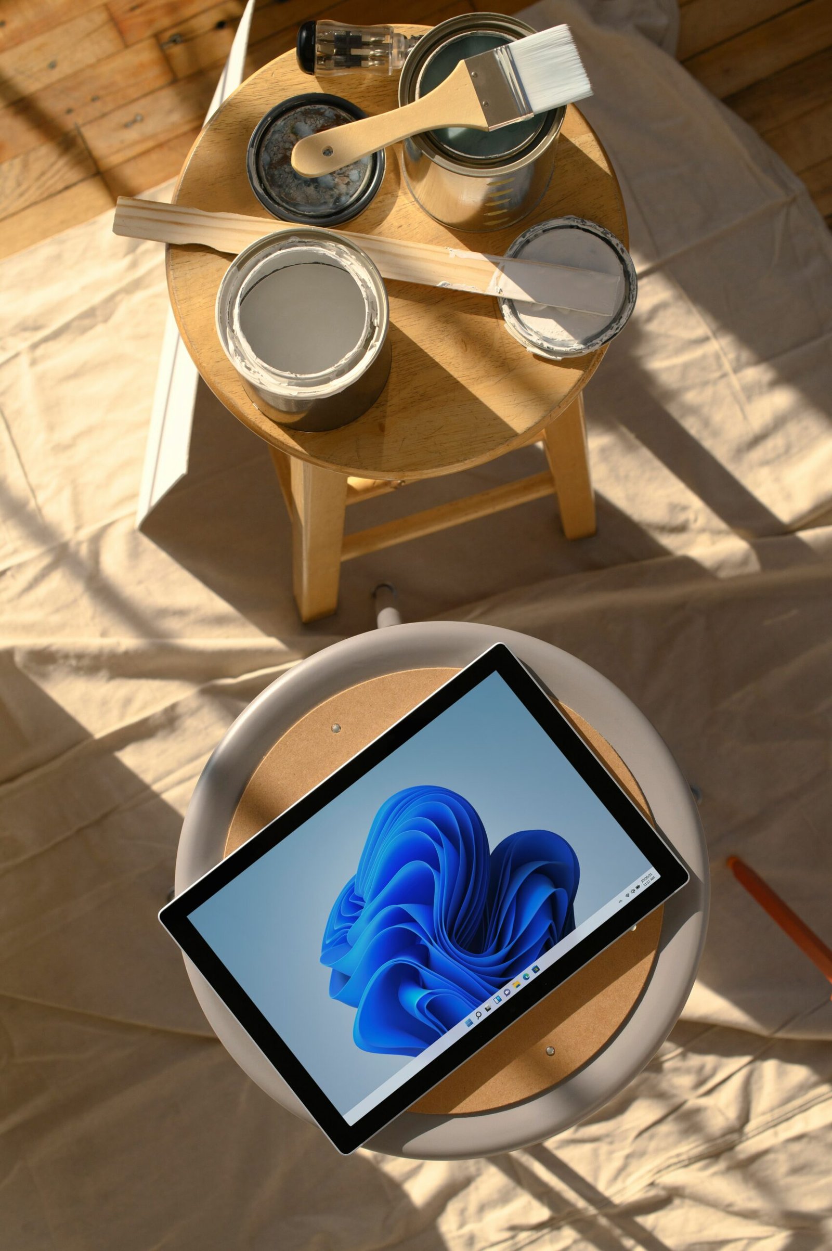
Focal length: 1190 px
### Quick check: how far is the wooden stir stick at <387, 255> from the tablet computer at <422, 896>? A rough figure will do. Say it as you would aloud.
Seventeen inches

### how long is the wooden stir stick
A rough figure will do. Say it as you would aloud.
Thirteen inches

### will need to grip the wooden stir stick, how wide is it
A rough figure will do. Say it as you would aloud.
One inch

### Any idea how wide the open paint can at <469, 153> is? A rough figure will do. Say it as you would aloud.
Four inches

